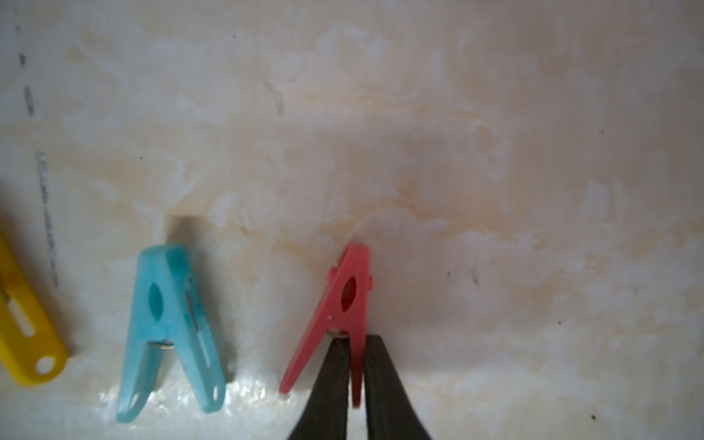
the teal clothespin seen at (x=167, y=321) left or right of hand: left
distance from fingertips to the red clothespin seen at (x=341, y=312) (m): 0.023
